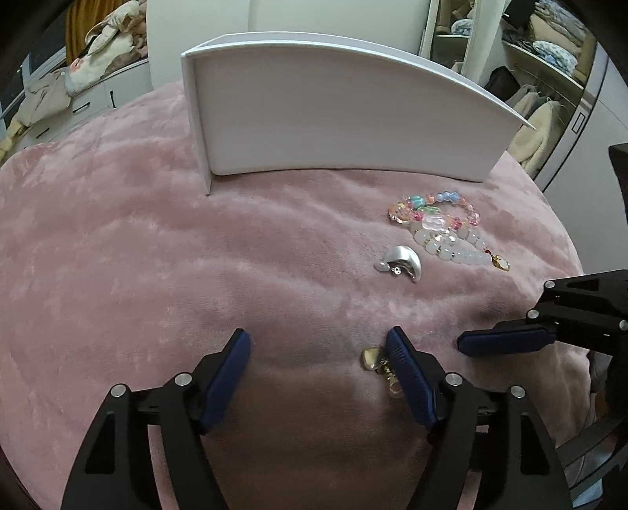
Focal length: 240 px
### Please determine whether the surface at (x=322, y=237) is closer to the camera than the surface at (x=411, y=398). Return JSON.
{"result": false}

### I want to know how far the surface at (x=221, y=104) is from the camera. (in cm) Return JSON.
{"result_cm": 11.0}

### Camera-to-surface at (x=252, y=115) range (cm)? Return JSON.
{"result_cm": 12.3}

